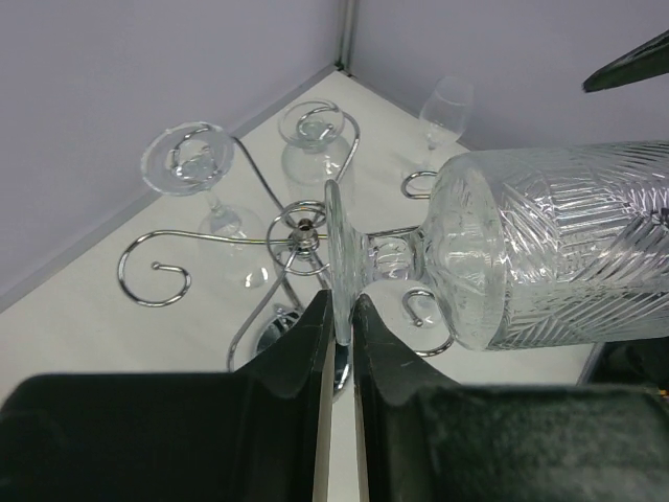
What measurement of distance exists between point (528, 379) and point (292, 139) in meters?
0.489

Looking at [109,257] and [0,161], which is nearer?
[0,161]

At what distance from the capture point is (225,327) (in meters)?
0.590

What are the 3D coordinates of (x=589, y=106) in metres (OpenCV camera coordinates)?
(0.425, -0.248, 0.688)

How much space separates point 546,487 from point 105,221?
750 millimetres

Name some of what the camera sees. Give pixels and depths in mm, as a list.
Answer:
- bowl [554,247]: 111 mm

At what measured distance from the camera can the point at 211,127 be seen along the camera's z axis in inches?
12.67

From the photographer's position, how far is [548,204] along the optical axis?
0.114 metres

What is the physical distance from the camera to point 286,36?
0.763m

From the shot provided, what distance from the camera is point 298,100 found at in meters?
0.850

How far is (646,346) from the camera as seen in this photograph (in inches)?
20.40

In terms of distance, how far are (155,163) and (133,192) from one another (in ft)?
1.416

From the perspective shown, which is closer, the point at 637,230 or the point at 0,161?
the point at 637,230

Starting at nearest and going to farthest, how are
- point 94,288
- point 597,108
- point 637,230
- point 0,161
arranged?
1. point 637,230
2. point 0,161
3. point 94,288
4. point 597,108

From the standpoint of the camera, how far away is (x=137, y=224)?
2.179 ft

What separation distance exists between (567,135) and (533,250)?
763 mm

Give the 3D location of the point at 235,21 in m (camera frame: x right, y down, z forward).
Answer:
(-0.166, -0.367, 0.646)

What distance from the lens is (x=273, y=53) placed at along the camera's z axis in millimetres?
761
